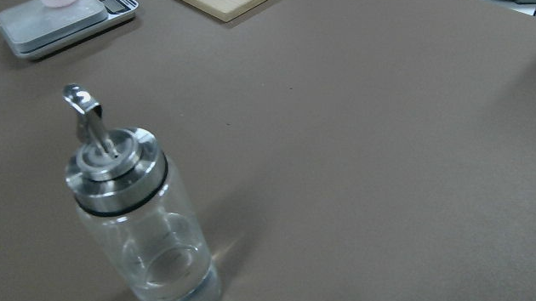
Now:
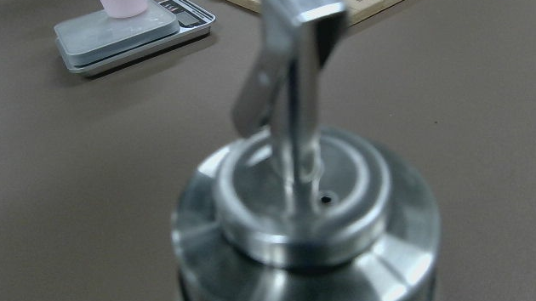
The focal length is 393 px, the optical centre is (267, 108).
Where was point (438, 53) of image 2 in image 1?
[306, 34]
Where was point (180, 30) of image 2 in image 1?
[109, 16]
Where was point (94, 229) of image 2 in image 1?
[53, 174]
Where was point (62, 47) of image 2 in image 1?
[7, 35]
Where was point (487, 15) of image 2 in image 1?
[349, 0]
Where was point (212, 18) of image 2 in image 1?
[135, 4]
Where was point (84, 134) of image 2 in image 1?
[36, 108]
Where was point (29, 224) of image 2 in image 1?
[4, 175]
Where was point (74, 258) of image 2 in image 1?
[41, 193]
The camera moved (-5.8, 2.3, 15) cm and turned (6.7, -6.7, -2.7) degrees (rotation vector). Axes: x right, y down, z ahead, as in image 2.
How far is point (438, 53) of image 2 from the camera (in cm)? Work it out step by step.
Match in image 1: (306, 34)
Lens distortion: small
Corrected for the turn = (306, 34) rotated by (-6.7, 6.7, 2.7) degrees = (355, 83)
Disparity in x = 355 - 438 = -83 px
Pixels from centre = 355 - 267 = 88 px
Depth = (focal length · move right - pixels from centre · move ahead) / disparity = (393 · (-5.8) - 88 · 15) / (-83) = (-2279.4 - 1320) / (-83) = -3599.4 / (-83) = 43.4 cm
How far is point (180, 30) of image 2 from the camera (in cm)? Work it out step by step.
Match in image 1: (109, 16)
Lens distortion: small
Corrected for the turn = (109, 16) rotated by (-6.7, 6.7, 2.7) degrees = (166, 60)
Disparity in y = 60 - 30 = 30 px
Pixels from centre = 60 - 108 = -48 px
Depth = (focal length · move down - pixels from centre · move ahead) / disparity = (393 · 2.3 - (-48) · 15) / 30 = (903.9 - (-720)) / 30 = 1623.9 / 30 = 54.1 cm
